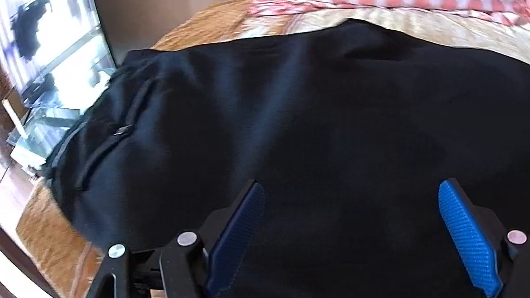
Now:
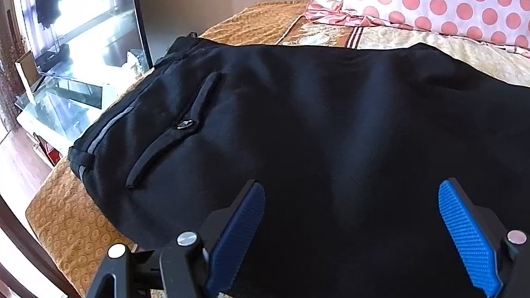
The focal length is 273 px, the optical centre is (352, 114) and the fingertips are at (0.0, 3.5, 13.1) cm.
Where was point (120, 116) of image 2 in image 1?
[77, 131]
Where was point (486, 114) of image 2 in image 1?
[414, 81]
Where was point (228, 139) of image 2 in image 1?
[152, 137]
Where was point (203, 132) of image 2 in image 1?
[135, 134]
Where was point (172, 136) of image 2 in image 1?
[111, 141]
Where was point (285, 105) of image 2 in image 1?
[204, 100]
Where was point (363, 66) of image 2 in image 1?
[283, 51]
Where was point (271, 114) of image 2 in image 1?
[189, 110]
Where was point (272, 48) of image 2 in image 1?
[200, 48]
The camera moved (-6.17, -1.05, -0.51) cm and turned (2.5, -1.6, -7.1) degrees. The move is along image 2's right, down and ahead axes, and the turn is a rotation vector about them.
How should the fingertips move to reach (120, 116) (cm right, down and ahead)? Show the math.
In image 1: (77, 131)
Lens distortion: too large to triangulate
Depth ≈ 16.5 cm
Right of the camera ≈ -19.4 cm
Down from the camera ≈ 0.2 cm
From the fingertips = (right, down, depth) − fingertips = (-19.4, 0.2, 16.5) − (0.0, 3.5, 13.1) = (-19.4, -3.3, 3.4) cm
Would closing now pinch that exact spot? no
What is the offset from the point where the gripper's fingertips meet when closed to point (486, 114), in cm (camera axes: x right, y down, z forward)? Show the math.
In image 1: (414, 81)
Lens distortion: too large to triangulate
Depth ≈ 23.2 cm
Right of the camera ≈ 12.4 cm
Down from the camera ≈ 0.0 cm
From the fingertips = (right, down, depth) − fingertips = (12.4, 0.0, 23.2) − (0.0, 3.5, 13.1) = (12.4, -3.5, 10.1) cm
Would closing now pinch that exact spot? no
